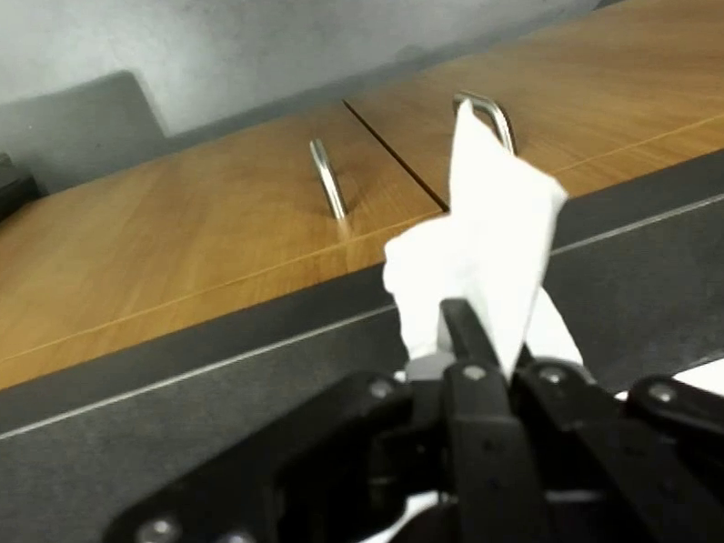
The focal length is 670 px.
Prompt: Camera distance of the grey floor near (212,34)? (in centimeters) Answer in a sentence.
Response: In this image, the depth of the grey floor near (212,34) is roughly 96.1 centimeters.

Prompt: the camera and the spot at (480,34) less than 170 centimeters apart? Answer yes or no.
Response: yes

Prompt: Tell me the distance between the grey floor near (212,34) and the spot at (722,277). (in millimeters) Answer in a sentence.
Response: A string stretched from the grey floor near (212,34) to the spot at (722,277) would measure 884 millimeters.

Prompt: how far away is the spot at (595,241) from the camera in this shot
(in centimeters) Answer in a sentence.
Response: In camera coordinates, the spot at (595,241) has a depth of 20.6 centimeters.

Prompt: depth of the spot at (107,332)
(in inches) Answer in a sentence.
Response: The range from the camera to the spot at (107,332) is 13.7 inches.

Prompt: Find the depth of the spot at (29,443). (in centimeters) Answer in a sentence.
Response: Measured from the camera, the spot at (29,443) is 20.8 centimeters away.

